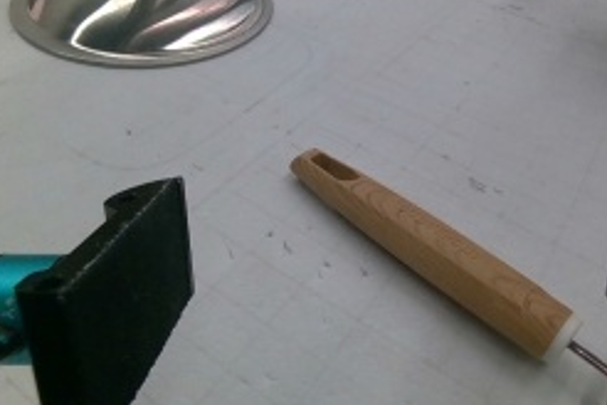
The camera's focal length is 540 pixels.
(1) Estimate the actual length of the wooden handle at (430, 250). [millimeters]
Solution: It comes to about 119 mm.
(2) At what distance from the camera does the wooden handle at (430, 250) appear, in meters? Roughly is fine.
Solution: That's 0.19 m.
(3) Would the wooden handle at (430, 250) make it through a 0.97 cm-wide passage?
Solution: No.
